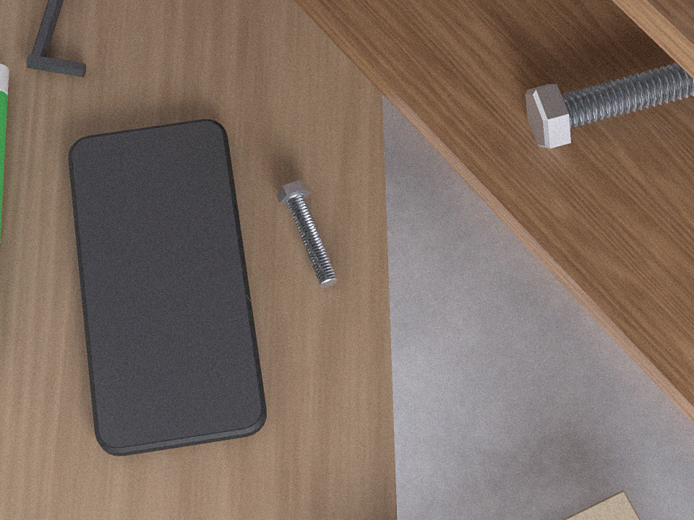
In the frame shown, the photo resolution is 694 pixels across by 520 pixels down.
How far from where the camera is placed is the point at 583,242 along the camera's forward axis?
0.624 metres

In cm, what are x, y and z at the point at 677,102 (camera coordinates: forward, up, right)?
(64.8, 6.7, 14.1)

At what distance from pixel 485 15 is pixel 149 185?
16.5 cm

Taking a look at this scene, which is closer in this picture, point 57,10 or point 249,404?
point 249,404

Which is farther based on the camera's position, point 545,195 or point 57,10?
point 57,10

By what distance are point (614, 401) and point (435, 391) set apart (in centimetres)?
7.2

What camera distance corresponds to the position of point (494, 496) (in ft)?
1.963

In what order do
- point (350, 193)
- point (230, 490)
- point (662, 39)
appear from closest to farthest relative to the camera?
point (662, 39) → point (230, 490) → point (350, 193)

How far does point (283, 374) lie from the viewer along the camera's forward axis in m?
0.619

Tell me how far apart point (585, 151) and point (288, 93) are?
13.3 cm

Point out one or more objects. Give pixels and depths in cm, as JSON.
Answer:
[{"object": "phone", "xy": [165, 289], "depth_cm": 62.5}]

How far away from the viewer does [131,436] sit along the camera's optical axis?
1.972ft

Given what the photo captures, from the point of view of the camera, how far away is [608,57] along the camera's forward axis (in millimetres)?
657

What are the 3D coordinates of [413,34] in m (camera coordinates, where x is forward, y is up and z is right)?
(0.663, 0.099, 0.029)

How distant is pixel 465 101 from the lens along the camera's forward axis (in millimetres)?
650

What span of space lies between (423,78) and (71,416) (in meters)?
0.207

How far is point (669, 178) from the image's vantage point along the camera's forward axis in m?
0.635

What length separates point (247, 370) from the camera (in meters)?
0.611
